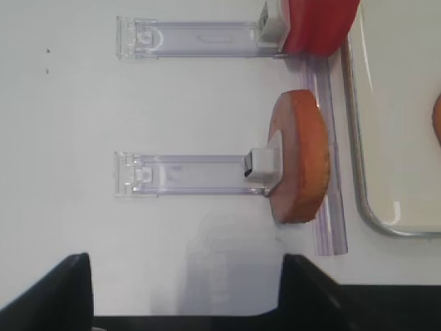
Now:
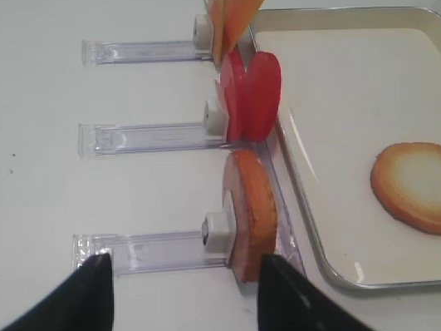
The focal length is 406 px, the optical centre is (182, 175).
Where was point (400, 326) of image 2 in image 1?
[424, 267]
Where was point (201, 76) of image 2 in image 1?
out of view
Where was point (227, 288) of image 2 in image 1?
[263, 217]
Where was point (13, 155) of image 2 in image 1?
[47, 51]
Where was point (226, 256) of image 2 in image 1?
[266, 188]
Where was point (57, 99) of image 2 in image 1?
out of view
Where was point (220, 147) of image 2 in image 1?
[273, 56]
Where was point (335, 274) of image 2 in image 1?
[372, 215]
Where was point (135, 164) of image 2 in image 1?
[178, 72]
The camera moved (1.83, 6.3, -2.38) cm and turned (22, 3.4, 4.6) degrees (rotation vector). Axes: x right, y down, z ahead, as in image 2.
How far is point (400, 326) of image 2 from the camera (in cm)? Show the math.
In image 1: (424, 267)
Lens distortion: small
Corrected for the turn = (424, 267) rotated by (-22, -3.4, -4.6) degrees = (444, 425)
Shift in y = 425 − 326 = 99 px
Pixels from centre = 425 − 175 = 250 px
Depth = (focal length × move down − pixels from centre × move ahead) / shift = (406 × 6.3 − 250 × (-2.38)) / 99 = (2557.8 − (-595)) / 99 = 3152.8 / 99 = 31.8 cm
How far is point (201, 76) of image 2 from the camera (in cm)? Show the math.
In image 1: out of view, so can't triangulate
Estimated depth ≈ 47.1 cm
